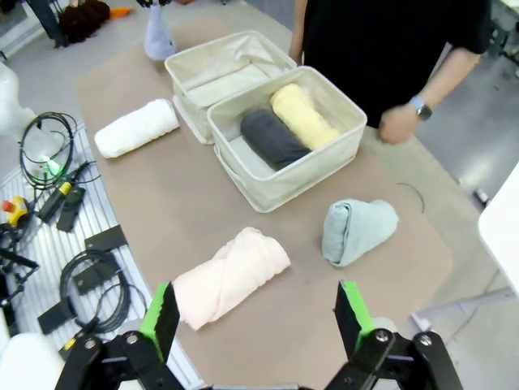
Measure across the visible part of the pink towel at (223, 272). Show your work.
Physical size: about 9.1 cm
Endpoints: (213, 258), (243, 299)
Size in pixels = sqrt((243 - 213)^2 + (299 - 258)^2) = 51 px
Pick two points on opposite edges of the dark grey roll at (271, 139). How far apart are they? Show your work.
Physical size: about 8.6 cm
Endpoints: (258, 153), (285, 126)
Size in pixels = sqrt((285 - 258)^2 + (153 - 126)^2) = 38 px
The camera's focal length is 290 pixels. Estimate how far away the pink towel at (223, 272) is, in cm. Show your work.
Depth = focal length * physical size / size in pixels = 290 * 9.1 / 51 = 51.7 cm
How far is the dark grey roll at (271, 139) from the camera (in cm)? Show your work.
Depth = focal length * physical size / size in pixels = 290 * 8.6 / 38 = 65.6 cm
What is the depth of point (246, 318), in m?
0.54
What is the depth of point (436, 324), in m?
1.33
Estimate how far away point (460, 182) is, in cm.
167.8
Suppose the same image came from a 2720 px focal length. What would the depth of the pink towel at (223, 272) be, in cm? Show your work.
Depth = focal length * physical size / size in pixels = 2720 * 9.1 / 51 = 485.3 cm
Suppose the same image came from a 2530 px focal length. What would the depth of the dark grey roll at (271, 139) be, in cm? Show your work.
Depth = focal length * physical size / size in pixels = 2530 * 8.6 / 38 = 572.6 cm
